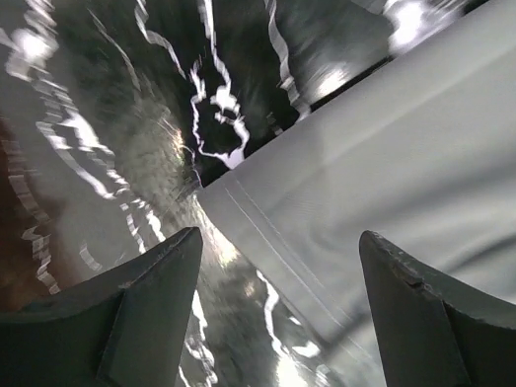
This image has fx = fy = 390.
Question: How far should the end effector advance along its axis to be level with the grey cloth seen at x=460, y=153?
Answer: 5.7 cm

Question: Which way, and how far, should the hand shift sideways to be centered on the grey cloth seen at x=460, y=153?
Answer: Right: 9.0 cm

